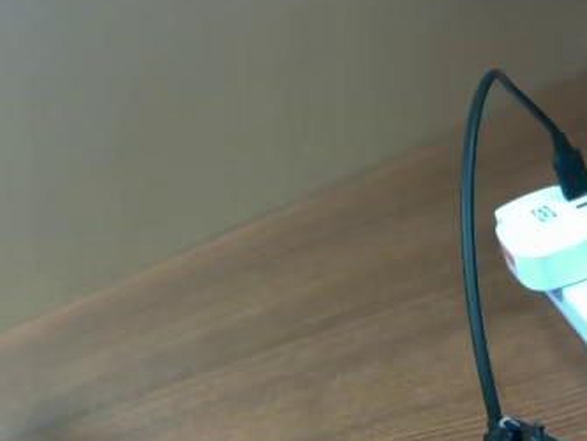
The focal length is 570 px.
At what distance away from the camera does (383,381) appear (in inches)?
13.90

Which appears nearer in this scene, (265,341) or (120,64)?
(265,341)

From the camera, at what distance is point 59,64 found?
0.550m

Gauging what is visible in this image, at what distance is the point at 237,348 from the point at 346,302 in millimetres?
92

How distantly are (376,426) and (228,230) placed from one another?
354 millimetres

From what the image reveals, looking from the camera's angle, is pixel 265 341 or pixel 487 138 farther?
pixel 487 138

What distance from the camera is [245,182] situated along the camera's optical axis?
0.619 m

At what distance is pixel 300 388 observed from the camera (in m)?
0.376

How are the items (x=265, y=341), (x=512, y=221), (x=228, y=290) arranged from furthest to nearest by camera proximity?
(x=228, y=290)
(x=265, y=341)
(x=512, y=221)

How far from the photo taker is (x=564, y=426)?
0.284 meters

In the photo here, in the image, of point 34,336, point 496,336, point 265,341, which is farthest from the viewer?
point 34,336

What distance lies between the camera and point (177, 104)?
1.896ft

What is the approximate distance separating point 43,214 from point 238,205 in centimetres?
22.1

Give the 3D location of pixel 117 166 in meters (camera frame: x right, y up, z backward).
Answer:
(-0.191, 0.058, -0.600)

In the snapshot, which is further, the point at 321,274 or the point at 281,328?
the point at 321,274

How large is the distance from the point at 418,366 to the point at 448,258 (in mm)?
108

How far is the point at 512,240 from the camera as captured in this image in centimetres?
34.9

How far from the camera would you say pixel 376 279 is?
1.463 feet

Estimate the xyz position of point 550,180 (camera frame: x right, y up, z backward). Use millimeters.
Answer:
(194, 30, -466)

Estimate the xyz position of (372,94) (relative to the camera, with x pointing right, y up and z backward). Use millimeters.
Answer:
(77, 126, -593)

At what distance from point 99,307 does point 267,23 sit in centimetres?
35.0

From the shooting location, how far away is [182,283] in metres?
0.581

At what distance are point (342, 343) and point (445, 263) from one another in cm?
9.6
